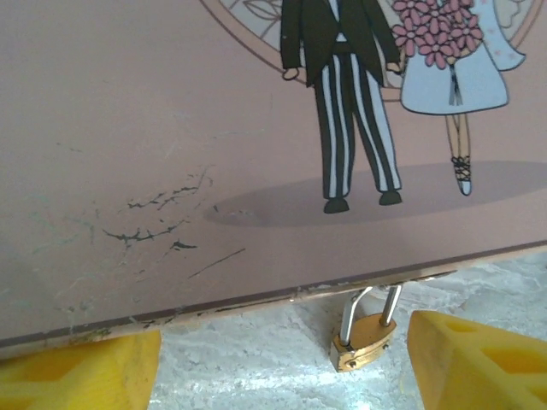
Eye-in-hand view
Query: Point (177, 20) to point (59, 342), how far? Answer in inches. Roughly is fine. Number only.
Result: 3
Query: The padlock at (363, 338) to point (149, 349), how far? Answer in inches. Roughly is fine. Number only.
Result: 4
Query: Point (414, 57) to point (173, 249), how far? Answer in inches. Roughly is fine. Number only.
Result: 3
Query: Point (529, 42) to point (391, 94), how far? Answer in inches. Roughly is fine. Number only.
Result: 2
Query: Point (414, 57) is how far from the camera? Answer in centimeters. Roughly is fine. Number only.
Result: 9
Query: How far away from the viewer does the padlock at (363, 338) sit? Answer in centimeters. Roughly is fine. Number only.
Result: 16
